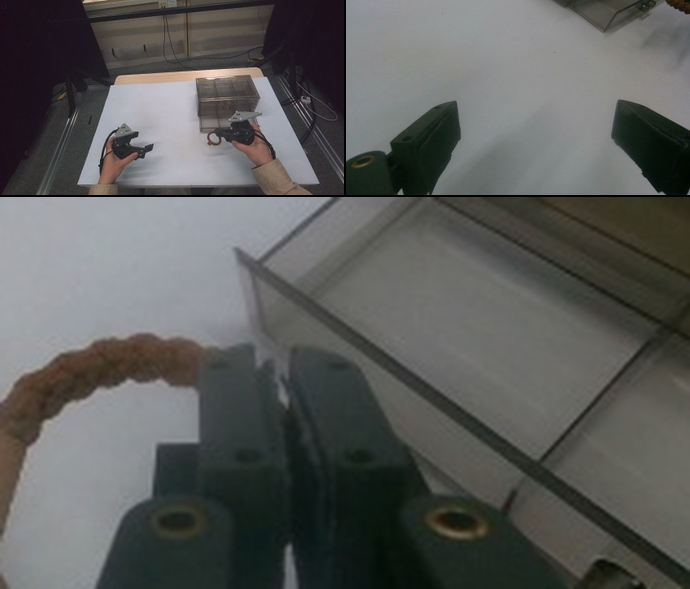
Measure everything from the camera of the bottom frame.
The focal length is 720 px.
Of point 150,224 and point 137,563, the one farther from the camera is point 150,224.
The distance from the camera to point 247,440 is eight centimetres.
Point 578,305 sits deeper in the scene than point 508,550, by twelve centimetres.
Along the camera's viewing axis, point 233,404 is nine centimetres out.
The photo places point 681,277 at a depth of nineteen centimetres.
